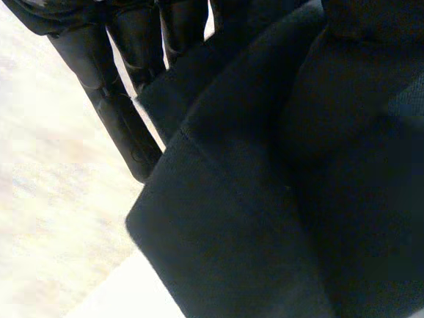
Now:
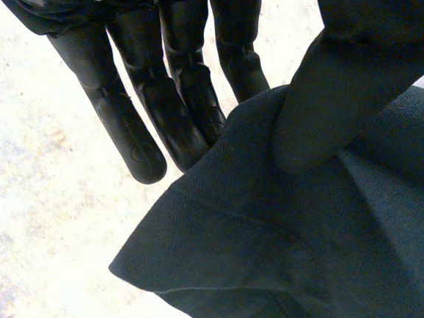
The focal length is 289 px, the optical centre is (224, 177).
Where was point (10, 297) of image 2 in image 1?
out of view
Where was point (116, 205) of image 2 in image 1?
[41, 183]
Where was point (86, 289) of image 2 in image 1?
[19, 298]
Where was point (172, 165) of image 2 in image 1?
hidden
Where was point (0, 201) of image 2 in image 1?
out of view
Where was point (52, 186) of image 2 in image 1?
out of view
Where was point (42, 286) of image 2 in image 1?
out of view
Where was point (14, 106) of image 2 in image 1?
out of view
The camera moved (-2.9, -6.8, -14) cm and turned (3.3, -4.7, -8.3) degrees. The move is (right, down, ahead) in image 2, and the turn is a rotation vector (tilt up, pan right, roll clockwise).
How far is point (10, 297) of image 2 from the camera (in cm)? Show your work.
Match in image 1: out of view, so can't triangulate
Depth by eye ~ 61.3 cm
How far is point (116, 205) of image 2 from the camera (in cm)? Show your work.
Match in image 1: (41, 183)
Lens distortion: small
Without the rotation = (41, 183) rotated by (-3.3, 4.7, 8.3) degrees = (72, 175)
Disparity in x = 72 - 116 = -44 px
Pixels from centre = 72 - 224 = -152 px
Depth = (focal length * move right - pixels from centre * move ahead) / disparity = (289 * (-2.9) - (-152) * (-14)) / (-44) = (-838.1 - 2128) / (-44) = -2966.1 / (-44) = 67.4 cm
